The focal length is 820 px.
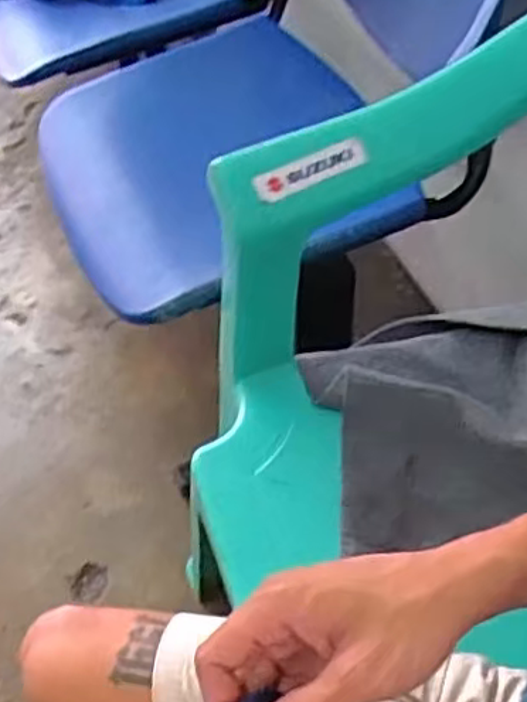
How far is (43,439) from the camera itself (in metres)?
1.294

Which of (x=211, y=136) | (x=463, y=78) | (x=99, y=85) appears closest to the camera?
(x=463, y=78)

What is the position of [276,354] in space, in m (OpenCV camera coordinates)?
(0.013, 0.005, 0.822)

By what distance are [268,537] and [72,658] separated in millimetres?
263

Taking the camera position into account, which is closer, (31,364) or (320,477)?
(320,477)

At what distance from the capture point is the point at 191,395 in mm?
1301

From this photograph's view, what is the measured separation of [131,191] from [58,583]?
1.813ft

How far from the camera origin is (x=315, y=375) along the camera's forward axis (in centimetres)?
82.7

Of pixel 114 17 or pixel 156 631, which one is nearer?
pixel 156 631

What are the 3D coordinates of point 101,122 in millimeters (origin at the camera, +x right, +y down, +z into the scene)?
(-209, -288, 1093)

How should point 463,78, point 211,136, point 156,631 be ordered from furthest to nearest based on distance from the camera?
1. point 211,136
2. point 463,78
3. point 156,631

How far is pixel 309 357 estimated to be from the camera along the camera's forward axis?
841mm

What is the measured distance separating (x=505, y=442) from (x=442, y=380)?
0.100 meters

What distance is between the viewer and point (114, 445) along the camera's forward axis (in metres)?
1.283

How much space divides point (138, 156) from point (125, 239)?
13.1 cm

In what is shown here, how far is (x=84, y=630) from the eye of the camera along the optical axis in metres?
0.545

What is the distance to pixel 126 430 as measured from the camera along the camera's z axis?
1.292 m

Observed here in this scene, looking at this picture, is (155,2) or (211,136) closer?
(211,136)

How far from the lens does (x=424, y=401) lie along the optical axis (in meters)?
0.776

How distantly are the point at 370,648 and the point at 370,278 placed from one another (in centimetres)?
117.4

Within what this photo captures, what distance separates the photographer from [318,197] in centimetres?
73.3

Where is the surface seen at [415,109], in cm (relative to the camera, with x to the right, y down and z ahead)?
(12.6, -19.8, 73.8)

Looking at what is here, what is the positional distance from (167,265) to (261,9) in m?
0.497
